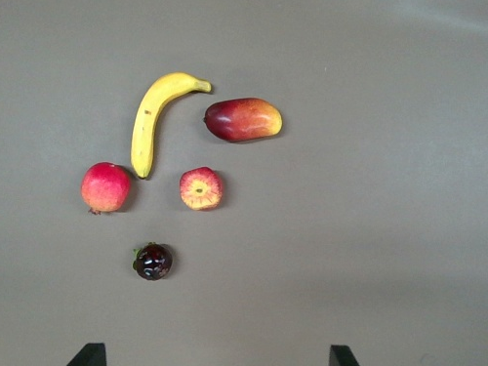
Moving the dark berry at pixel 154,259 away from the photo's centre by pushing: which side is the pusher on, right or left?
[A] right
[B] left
[A]
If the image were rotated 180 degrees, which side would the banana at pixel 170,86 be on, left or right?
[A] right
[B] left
[A]
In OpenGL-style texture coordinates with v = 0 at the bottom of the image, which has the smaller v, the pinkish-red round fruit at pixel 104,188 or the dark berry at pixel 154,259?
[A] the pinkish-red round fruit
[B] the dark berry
[B]
